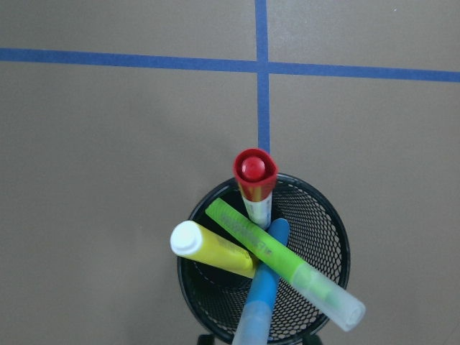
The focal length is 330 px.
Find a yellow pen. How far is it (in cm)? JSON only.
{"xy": [192, 242], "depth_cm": 14.4}
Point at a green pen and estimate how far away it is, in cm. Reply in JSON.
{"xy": [338, 305], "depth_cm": 15.5}
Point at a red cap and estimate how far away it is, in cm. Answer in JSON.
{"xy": [254, 167], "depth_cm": 12.6}
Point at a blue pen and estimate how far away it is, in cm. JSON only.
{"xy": [253, 330], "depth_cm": 14.7}
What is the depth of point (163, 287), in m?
0.254
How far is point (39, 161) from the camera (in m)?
0.247
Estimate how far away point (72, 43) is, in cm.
25.7
